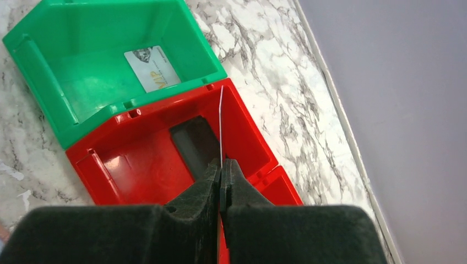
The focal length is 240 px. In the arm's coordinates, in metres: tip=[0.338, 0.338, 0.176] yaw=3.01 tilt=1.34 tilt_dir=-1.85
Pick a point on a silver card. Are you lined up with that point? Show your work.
Silver card: pixel (151, 69)
Going straight down, the gripper lands at: (155, 199)
Gap right in the picture ~ -0.028 m
Gap up in the picture ~ 0.169 m
Picture right, in the arm's axes = (cos(yaw), sin(yaw)) = (cos(3.01), sin(3.01)) = (-0.991, 0.131)
Picture up, in the arm's axes = (-sin(yaw), cos(yaw)) = (-0.131, -0.991)
Move = gap right * picture right + gap up * picture up = -0.028 * (-0.991, 0.131) + 0.169 * (-0.131, -0.991) = (0.006, -0.171) m
New position = tip + move = (0.338, 0.338) + (0.006, -0.171) = (0.344, 0.167) m
Length of the move = sqrt(0.006**2 + (-0.171)**2) = 0.171 m
Lined up (within 0.02 m)? 0.171 >= 0.02, so no
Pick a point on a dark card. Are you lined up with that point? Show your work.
Dark card: pixel (193, 143)
Going straight down, the gripper lands at: (155, 199)
Gap right in the picture ~ 0.039 m
Gap up in the picture ~ 0.075 m
Picture right, in the arm's axes = (cos(yaw), sin(yaw)) = (cos(3.01), sin(3.01)) = (-0.991, 0.131)
Picture up, in the arm's axes = (-sin(yaw), cos(yaw)) = (-0.131, -0.991)
Move = gap right * picture right + gap up * picture up = 0.039 * (-0.991, 0.131) + 0.075 * (-0.131, -0.991) = (-0.048, -0.069) m
New position = tip + move = (0.338, 0.338) + (-0.048, -0.069) = (0.290, 0.269) m
Length of the move = sqrt((-0.048)**2 + (-0.069)**2) = 0.084 m
Lined up (within 0.02 m)? 0.084 >= 0.02, so no
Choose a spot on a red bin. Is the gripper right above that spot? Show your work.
Red bin: pixel (137, 170)
Going straight down, the gripper lands at: (155, 199)
Gap right in the picture ~ -0.024 m
Gap up in the picture ~ 0.030 m
Picture right, in the arm's axes = (cos(yaw), sin(yaw)) = (cos(3.01), sin(3.01)) = (-0.991, 0.131)
Picture up, in the arm's axes = (-sin(yaw), cos(yaw)) = (-0.131, -0.991)
Move = gap right * picture right + gap up * picture up = -0.024 * (-0.991, 0.131) + 0.030 * (-0.131, -0.991) = (0.020, -0.033) m
New position = tip + move = (0.338, 0.338) + (0.020, -0.033) = (0.358, 0.305) m
Length of the move = sqrt(0.020**2 + (-0.033)**2) = 0.039 m
Lined up (within 0.02 m)? 0.039 >= 0.02, so no
